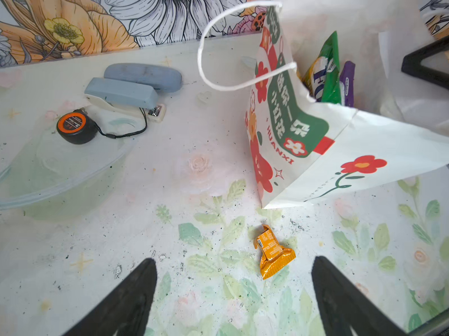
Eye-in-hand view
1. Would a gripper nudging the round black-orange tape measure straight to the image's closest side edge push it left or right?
left
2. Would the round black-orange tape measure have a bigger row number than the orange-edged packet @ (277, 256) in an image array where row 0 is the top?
no
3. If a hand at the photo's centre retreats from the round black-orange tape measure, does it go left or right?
right
